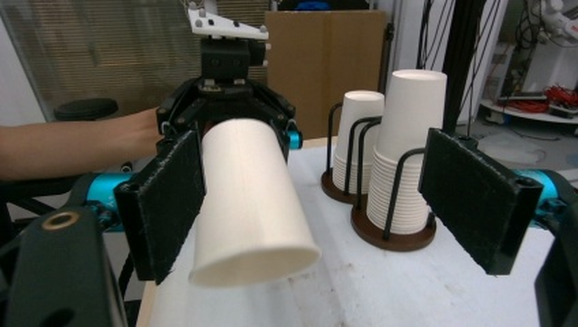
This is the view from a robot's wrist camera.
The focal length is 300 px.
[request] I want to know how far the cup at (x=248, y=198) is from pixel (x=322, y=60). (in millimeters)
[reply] 2126mm
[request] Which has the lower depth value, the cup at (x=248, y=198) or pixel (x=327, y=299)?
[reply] the cup at (x=248, y=198)
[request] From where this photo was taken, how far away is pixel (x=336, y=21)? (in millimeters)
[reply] 2017mm
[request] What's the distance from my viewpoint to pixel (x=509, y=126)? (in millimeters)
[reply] 2459mm
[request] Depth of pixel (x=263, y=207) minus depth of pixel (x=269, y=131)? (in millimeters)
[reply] -50mm
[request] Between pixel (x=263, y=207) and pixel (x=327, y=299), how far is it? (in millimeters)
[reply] 189mm
